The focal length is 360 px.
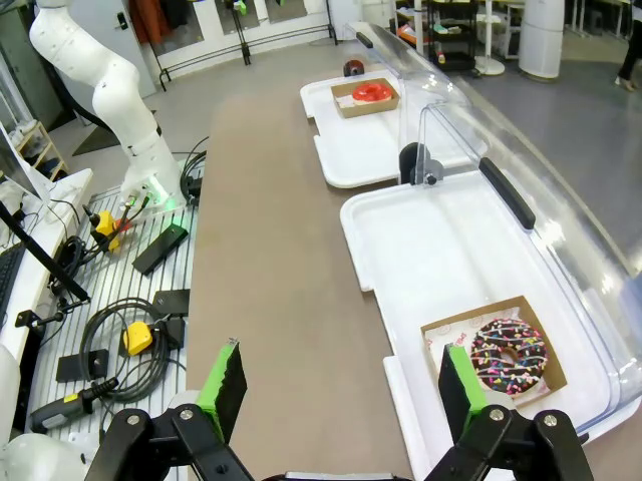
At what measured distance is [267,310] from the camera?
49.7 cm

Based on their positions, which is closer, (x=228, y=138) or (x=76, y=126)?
(x=228, y=138)

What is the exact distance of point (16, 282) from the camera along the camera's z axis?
755 millimetres

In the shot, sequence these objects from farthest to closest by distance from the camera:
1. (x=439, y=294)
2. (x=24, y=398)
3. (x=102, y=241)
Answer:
1. (x=102, y=241)
2. (x=24, y=398)
3. (x=439, y=294)

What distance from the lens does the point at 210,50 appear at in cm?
373.1

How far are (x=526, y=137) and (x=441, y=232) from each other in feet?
6.765

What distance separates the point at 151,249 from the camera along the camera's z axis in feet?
2.662

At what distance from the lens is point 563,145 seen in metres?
1.969

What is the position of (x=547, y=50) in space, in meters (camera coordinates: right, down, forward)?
(1.937, -1.710, 2.353)

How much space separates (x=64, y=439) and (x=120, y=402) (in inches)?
6.69

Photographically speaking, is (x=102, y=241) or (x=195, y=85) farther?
(x=195, y=85)

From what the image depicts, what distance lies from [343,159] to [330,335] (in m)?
0.365

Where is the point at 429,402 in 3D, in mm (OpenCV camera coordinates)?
(120, 170, 367)

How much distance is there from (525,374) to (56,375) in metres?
0.865

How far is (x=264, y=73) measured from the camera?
3327 mm

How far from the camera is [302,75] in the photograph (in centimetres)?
313.6

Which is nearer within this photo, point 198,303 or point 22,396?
point 198,303

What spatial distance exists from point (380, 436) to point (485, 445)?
0.316 meters

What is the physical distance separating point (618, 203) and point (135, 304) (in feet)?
7.544

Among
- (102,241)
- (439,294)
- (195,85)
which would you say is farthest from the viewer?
(195,85)

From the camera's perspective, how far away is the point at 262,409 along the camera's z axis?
15.91 inches

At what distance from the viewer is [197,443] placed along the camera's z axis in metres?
0.088

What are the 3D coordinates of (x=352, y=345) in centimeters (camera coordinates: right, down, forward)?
(3.9, 11.9, 44.2)
